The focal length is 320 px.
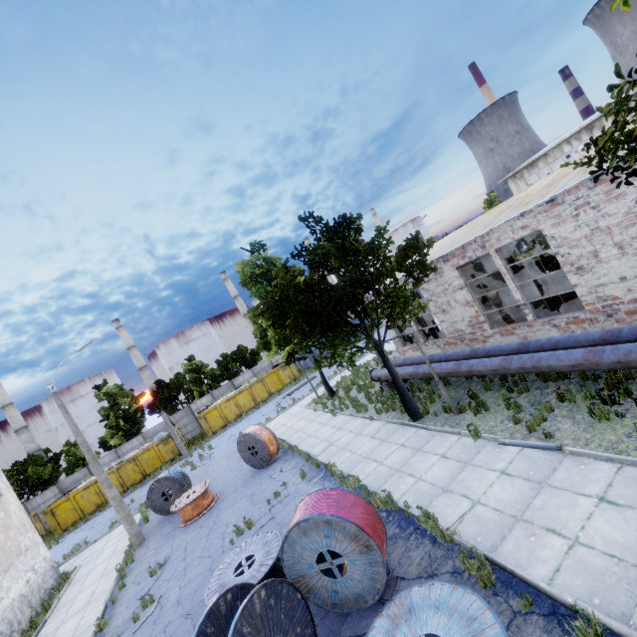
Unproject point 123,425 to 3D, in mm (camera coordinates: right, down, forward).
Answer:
(-22586, 12419, 36969)

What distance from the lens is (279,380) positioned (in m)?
36.8

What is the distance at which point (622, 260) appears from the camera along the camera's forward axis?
912 cm

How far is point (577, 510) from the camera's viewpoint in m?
5.77

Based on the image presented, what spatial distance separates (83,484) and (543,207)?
131ft

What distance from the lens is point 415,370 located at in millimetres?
13992

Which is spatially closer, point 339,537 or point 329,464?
point 339,537

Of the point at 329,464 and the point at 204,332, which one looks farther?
the point at 204,332

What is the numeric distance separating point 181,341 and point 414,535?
68505mm

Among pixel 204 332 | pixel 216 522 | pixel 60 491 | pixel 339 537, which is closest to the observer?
pixel 339 537

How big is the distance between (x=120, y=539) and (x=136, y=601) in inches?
350

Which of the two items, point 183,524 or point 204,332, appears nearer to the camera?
point 183,524

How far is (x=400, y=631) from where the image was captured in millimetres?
4555

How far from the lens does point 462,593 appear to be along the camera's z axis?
180 inches

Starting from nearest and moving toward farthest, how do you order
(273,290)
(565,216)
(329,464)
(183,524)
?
(565,216), (329,464), (183,524), (273,290)

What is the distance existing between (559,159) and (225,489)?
4528 cm

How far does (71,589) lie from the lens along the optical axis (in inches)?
588

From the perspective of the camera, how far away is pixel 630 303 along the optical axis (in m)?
9.43

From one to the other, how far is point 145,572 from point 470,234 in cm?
1902

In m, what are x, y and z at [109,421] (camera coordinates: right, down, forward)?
(-24.31, 12.01, 37.12)

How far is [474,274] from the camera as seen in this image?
937 inches

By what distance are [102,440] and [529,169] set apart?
5520 centimetres

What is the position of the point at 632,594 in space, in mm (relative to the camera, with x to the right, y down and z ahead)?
(4248, 3736, 4309)
